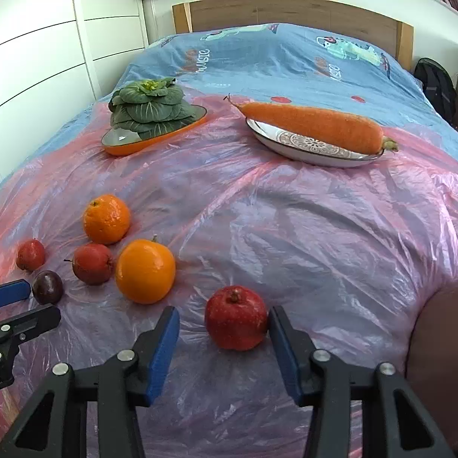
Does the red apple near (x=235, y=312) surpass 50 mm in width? No.
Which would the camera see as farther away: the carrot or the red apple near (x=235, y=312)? carrot
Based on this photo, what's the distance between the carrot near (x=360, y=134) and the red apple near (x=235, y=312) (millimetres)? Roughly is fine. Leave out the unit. 245
